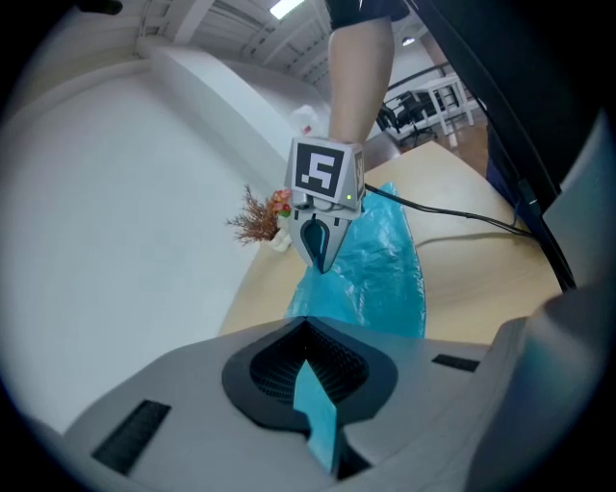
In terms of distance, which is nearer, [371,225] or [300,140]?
[300,140]

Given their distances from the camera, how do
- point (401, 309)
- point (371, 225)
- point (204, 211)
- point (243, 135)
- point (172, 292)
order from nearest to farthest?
point (401, 309)
point (371, 225)
point (172, 292)
point (204, 211)
point (243, 135)

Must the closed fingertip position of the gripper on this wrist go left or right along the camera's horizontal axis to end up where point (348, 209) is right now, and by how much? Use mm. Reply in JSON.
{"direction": "right", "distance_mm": 51}

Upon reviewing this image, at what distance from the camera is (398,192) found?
0.375 meters

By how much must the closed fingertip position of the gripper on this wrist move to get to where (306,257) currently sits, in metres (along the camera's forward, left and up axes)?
(0.128, 0.006, 0.032)

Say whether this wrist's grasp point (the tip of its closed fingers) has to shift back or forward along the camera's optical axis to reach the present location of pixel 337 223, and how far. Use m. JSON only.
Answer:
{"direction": "forward", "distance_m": 0.098}

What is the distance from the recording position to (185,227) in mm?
626

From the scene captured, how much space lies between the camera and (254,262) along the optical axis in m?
0.821

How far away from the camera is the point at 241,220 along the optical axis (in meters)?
0.562

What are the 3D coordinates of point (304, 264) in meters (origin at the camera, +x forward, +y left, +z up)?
(0.487, 0.003, -0.069)

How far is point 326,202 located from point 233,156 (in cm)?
114.2

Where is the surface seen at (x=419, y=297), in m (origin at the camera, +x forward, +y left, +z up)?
(0.185, -0.177, -0.083)

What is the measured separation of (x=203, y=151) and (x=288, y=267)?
98.9cm

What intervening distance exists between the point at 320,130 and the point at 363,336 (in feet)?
5.872

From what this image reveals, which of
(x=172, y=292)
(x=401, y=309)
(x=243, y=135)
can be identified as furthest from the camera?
(x=243, y=135)

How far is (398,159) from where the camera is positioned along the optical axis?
467 mm

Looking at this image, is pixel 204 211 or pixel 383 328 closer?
pixel 383 328

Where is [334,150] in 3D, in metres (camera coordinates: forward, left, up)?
(0.134, -0.030, 0.098)

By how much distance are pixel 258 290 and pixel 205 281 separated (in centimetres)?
30.7

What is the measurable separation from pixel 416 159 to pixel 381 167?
0.476 feet

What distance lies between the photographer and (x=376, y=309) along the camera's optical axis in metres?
0.218

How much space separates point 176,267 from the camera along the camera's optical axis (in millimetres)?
555

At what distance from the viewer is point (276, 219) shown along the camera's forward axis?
594mm

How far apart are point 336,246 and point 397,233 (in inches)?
6.60

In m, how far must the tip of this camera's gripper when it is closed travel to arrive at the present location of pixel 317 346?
0.028

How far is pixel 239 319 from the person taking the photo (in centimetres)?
55.7

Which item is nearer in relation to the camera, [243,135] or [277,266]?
[277,266]
